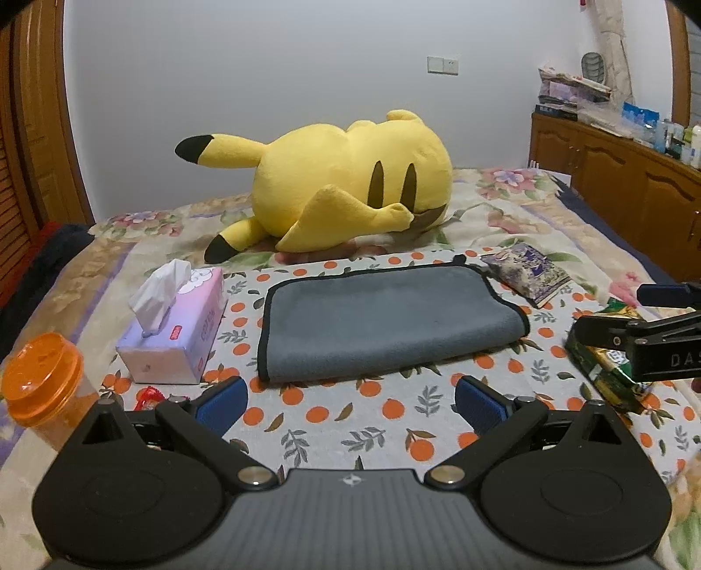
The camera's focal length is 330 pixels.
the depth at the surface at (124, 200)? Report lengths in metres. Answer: about 1.392 m
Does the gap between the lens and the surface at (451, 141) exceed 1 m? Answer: yes
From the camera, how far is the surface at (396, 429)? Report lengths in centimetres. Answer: about 26.9 cm
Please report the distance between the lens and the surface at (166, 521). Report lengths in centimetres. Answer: about 4.0 cm
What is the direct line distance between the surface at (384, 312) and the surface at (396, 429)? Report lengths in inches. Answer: about 5.9 in
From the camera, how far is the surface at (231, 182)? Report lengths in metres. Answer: about 1.488 m
